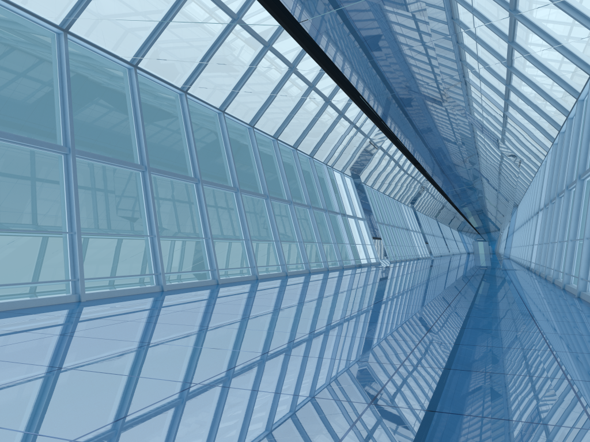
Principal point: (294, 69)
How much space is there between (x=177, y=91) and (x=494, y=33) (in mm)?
7695

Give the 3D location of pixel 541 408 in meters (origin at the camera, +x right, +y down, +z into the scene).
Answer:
(1.23, 1.69, 2.43)

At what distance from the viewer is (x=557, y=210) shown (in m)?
13.9

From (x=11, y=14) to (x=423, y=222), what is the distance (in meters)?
50.6

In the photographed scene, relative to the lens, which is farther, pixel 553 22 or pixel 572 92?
pixel 572 92

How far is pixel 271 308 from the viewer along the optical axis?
634 centimetres

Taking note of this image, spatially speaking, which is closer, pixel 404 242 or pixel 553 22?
pixel 553 22

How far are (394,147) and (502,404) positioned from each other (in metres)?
12.1

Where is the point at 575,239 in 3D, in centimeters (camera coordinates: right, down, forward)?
(554, 337, 962)

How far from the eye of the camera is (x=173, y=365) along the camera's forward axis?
3.25 metres

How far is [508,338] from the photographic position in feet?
14.3

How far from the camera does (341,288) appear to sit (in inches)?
384

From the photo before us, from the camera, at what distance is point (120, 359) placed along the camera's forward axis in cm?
341

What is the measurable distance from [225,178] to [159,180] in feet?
24.3

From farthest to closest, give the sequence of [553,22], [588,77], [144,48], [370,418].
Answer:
[588,77]
[144,48]
[553,22]
[370,418]

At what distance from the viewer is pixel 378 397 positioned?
2593mm

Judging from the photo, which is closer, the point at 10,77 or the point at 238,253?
the point at 238,253

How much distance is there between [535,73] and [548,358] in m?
7.66

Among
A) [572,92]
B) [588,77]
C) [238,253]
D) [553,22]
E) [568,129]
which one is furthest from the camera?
[238,253]

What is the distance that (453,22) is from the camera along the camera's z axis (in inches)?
288

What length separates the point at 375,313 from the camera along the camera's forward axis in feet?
19.6

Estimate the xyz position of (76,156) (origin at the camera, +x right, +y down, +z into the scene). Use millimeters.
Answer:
(-3666, 1466, 8201)

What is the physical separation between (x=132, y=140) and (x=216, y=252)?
15492 millimetres
